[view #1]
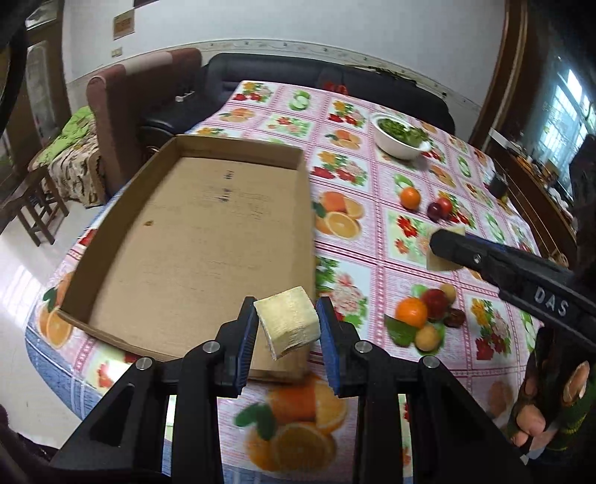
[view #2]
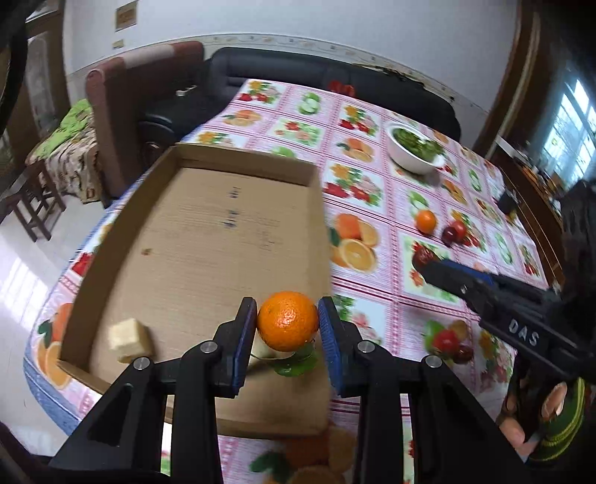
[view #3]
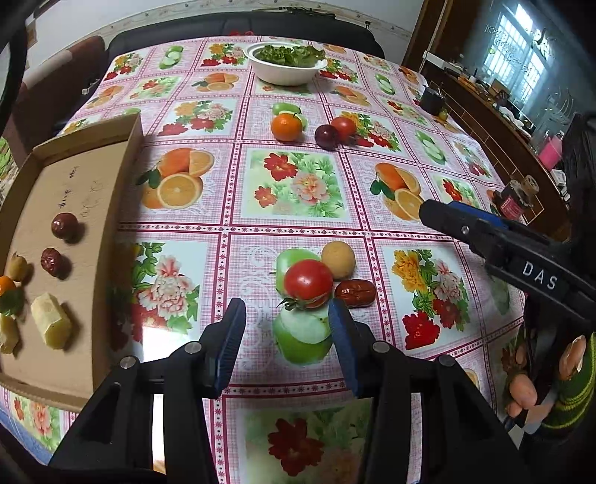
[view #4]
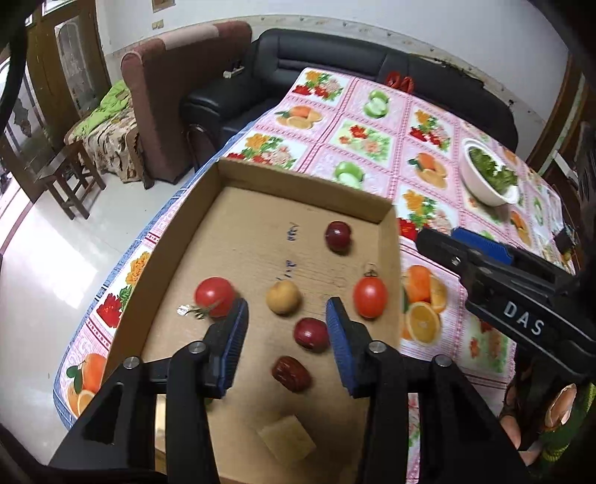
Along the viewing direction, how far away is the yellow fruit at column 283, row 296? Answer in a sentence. The yellow fruit at column 283, row 296 sits 17.4 cm from the camera.
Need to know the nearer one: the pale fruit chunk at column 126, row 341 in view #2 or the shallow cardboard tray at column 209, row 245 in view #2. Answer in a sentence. Weighing the pale fruit chunk at column 126, row 341 in view #2 against the shallow cardboard tray at column 209, row 245 in view #2 for camera distance, the nearer is the pale fruit chunk.
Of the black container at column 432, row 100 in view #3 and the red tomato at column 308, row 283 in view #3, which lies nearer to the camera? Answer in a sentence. From the camera's viewpoint, the closer of the black container at column 432, row 100 in view #3 and the red tomato at column 308, row 283 in view #3 is the red tomato.
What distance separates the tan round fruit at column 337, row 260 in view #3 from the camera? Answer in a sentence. Relative to the camera, the tan round fruit at column 337, row 260 in view #3 sits at a depth of 15.8 cm.
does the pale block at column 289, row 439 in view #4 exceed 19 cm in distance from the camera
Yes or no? no
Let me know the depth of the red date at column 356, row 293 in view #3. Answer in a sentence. The estimated depth of the red date at column 356, row 293 in view #3 from the camera is 15.2 cm.
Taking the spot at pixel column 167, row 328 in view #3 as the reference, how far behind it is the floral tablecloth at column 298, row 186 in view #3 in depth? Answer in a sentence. With the spot at pixel column 167, row 328 in view #3 set to zero depth, the floral tablecloth at column 298, row 186 in view #3 sits at 8.1 cm.
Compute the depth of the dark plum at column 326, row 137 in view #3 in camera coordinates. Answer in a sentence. The camera depth at the dark plum at column 326, row 137 in view #3 is 24.0 cm.
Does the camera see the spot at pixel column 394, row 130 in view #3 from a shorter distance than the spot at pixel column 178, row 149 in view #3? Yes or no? no
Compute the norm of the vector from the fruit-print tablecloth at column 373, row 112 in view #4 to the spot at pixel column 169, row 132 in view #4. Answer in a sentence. The 3D distance between the fruit-print tablecloth at column 373, row 112 in view #4 and the spot at pixel column 169, row 132 in view #4 comes to 113.7 cm.
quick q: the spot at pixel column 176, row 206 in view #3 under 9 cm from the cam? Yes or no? no
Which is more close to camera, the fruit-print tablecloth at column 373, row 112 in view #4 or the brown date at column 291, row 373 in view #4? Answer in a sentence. Between the fruit-print tablecloth at column 373, row 112 in view #4 and the brown date at column 291, row 373 in view #4, the one closer to the camera is the brown date.
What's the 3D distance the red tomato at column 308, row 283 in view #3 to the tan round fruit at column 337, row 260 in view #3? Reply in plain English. Straight-line distance, the red tomato at column 308, row 283 in view #3 to the tan round fruit at column 337, row 260 in view #3: 3.2 cm.
